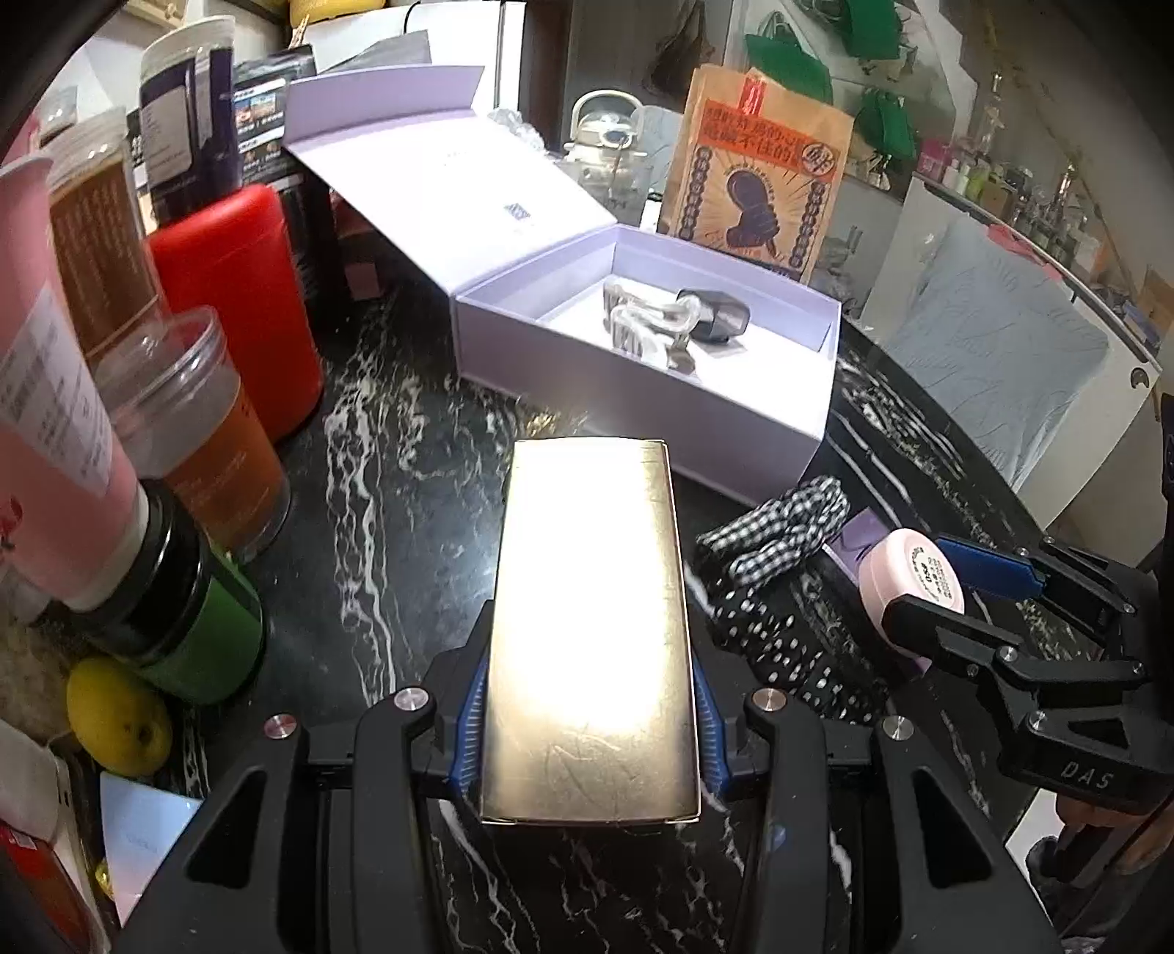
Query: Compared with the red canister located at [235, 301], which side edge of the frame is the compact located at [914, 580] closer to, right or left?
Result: right
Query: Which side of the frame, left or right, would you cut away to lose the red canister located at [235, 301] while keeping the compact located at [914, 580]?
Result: left
